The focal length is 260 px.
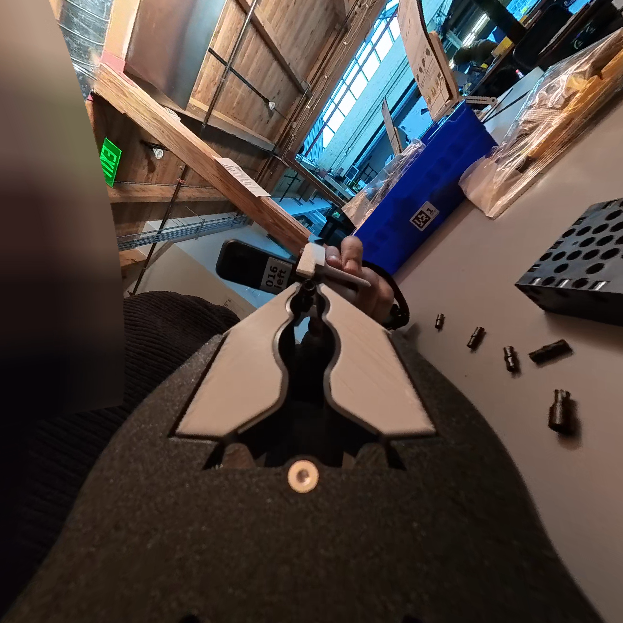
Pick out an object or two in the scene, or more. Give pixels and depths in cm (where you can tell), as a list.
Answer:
- blue bin [421,209]: 43.5 cm
- small black peg [307,287]

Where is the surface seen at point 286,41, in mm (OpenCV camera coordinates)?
(-390, -4191, 4055)

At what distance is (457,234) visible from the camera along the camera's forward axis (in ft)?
1.145

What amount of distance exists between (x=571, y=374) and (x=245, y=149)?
5.899 meters

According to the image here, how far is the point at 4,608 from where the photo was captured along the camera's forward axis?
0.137 m

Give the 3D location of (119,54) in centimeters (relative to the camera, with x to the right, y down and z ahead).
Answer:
(-134.1, -178.9, 182.3)

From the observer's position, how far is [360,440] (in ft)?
0.226

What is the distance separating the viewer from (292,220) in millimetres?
1977

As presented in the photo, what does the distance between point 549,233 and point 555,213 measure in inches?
1.02

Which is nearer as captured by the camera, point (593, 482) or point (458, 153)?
point (593, 482)

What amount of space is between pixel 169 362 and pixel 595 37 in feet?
2.312

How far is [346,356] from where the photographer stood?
3.41 inches

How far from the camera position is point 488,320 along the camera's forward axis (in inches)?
7.30

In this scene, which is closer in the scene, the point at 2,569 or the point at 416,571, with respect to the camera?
the point at 416,571

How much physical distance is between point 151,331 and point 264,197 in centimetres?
189.4

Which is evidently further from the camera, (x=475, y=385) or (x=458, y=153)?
(x=458, y=153)

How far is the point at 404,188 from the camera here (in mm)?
424

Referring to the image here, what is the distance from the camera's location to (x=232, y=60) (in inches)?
121.25
